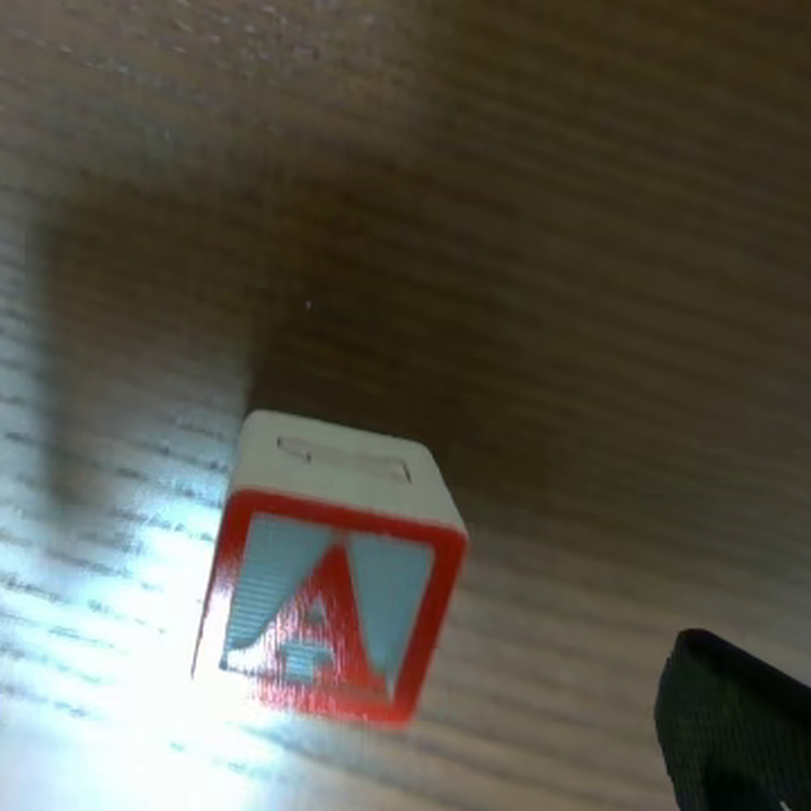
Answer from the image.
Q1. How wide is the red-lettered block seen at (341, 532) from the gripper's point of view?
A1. 2.9 centimeters

